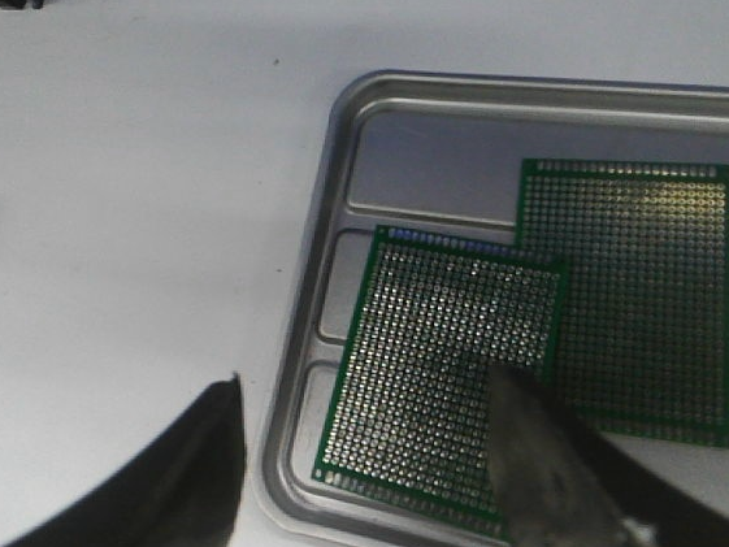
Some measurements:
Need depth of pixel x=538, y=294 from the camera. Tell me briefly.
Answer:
The distance from the camera to pixel x=538, y=294 is 0.196 m.
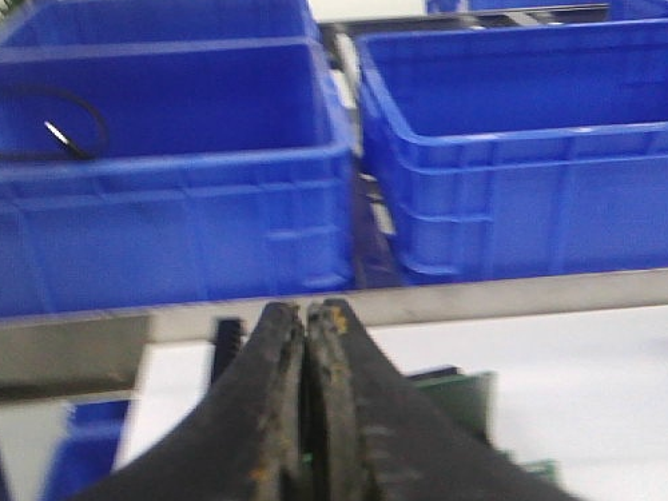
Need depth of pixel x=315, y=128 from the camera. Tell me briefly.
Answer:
The distance from the camera to pixel x=315, y=128 is 0.787 m.
